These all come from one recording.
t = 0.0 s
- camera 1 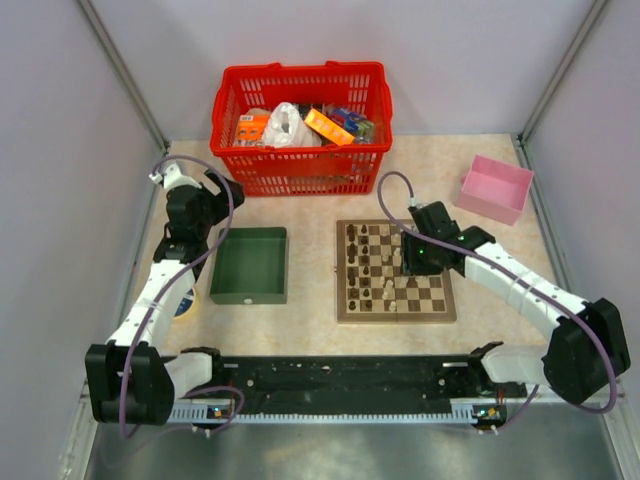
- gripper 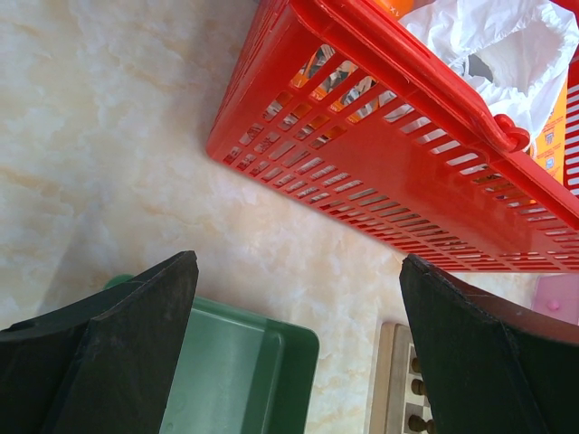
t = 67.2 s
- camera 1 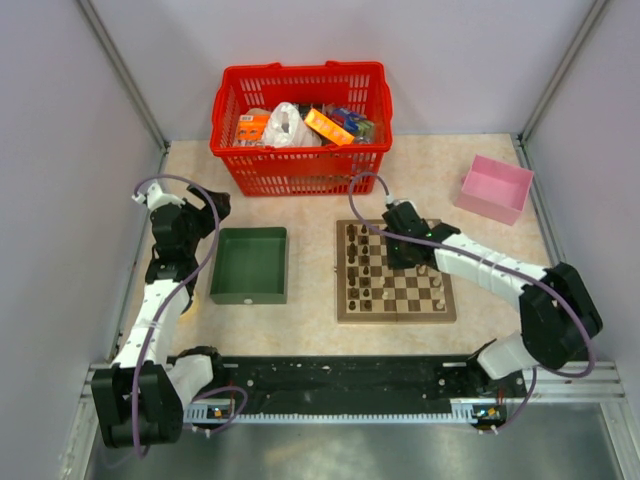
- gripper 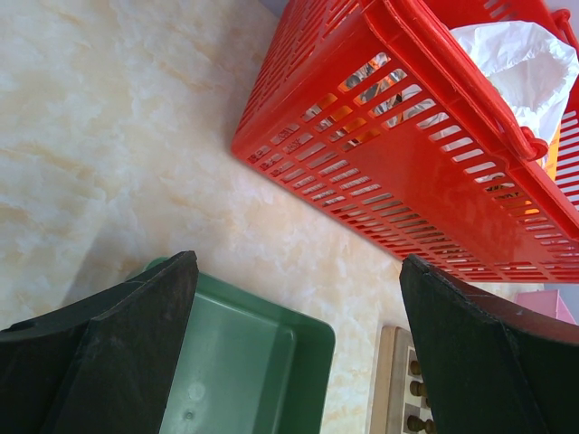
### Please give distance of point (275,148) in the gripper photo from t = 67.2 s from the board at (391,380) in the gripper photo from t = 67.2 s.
about 29.8 centimeters

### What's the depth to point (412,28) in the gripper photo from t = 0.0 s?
about 28.3 centimeters

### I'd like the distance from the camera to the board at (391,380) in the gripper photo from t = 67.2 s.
about 41.1 centimeters

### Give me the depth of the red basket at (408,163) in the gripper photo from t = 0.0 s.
about 26.7 centimeters

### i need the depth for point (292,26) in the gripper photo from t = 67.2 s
about 36.4 centimeters

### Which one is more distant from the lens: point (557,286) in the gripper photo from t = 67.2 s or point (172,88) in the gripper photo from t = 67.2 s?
point (557,286) in the gripper photo from t = 67.2 s

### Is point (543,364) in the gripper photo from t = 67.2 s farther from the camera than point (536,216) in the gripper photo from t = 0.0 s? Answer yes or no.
no

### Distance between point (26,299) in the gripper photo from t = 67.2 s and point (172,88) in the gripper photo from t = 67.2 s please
about 22.4 centimeters

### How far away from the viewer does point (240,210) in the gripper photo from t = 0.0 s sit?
about 36.5 centimeters

